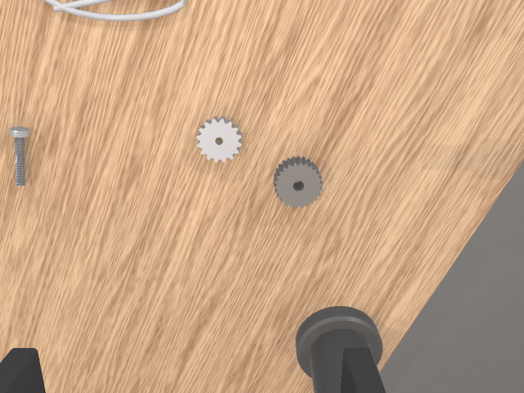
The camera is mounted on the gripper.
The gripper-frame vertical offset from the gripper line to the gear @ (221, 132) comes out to 19 mm up.
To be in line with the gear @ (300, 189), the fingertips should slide 55 mm right.
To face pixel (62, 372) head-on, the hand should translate 201 mm left and 255 mm down.
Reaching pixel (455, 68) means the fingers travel 184 mm right, 71 mm up and 282 mm forward.
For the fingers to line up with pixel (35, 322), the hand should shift 218 mm left.
